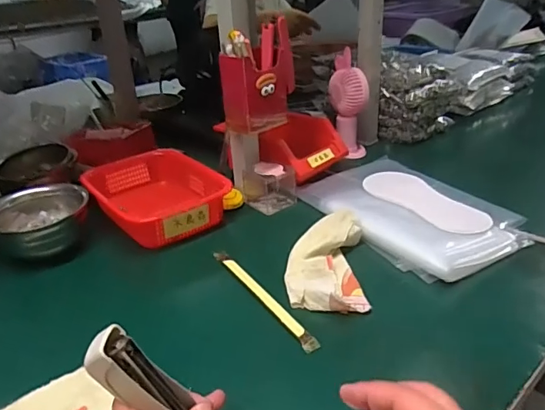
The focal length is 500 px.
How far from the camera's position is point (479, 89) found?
44.62 inches

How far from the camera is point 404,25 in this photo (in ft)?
5.848

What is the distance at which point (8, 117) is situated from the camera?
0.883 m

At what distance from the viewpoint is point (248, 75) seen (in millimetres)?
628

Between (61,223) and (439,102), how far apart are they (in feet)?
2.393

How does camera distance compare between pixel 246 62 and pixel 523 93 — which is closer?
pixel 246 62

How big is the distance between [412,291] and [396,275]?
32 millimetres

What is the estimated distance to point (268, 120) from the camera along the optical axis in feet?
2.170

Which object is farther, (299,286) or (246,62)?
(246,62)

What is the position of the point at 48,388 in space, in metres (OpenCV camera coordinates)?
(-0.197, 0.161, 0.438)

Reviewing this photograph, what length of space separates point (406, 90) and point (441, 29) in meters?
1.066

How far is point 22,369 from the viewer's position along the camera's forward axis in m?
0.644

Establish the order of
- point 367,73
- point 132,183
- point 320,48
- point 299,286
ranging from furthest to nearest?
point 320,48 → point 367,73 → point 132,183 → point 299,286

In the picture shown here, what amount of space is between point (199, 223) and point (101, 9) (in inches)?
19.03

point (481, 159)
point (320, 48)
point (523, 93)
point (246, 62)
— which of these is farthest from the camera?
point (320, 48)

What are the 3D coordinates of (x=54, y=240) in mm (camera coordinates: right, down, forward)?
(-271, 43, 617)

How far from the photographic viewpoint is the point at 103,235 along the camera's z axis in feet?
2.274

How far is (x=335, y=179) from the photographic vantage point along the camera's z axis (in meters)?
0.787

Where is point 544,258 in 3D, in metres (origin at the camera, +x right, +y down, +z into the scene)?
(0.317, 0.062, 0.579)

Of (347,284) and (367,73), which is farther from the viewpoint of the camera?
(367,73)

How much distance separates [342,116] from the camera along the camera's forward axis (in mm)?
889

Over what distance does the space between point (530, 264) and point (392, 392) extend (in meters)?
0.343

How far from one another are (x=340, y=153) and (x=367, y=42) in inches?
8.47
